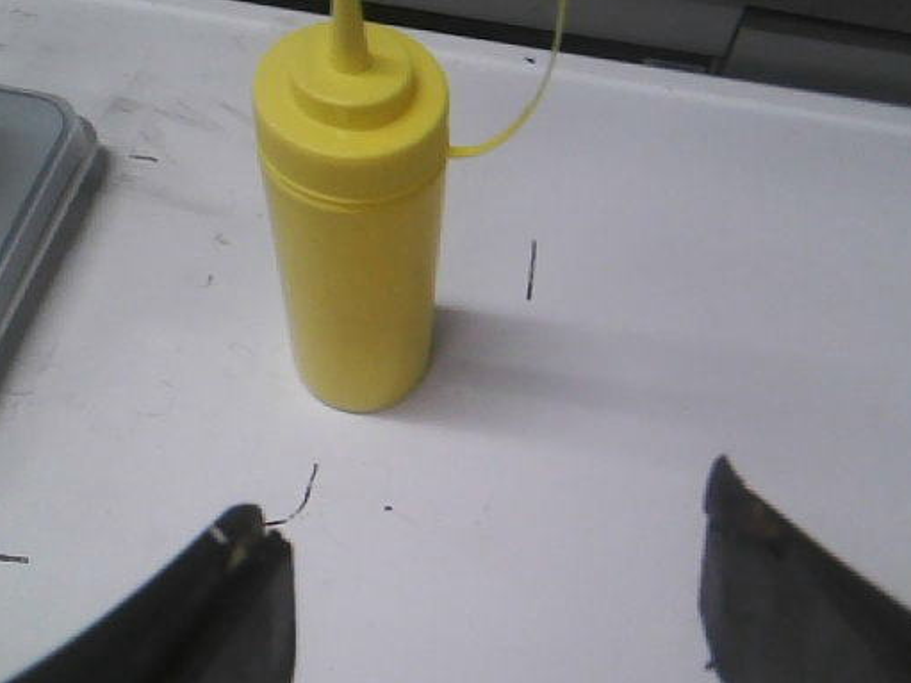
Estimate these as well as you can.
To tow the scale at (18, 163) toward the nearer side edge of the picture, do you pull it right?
no
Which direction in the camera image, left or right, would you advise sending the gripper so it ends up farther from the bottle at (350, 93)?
right
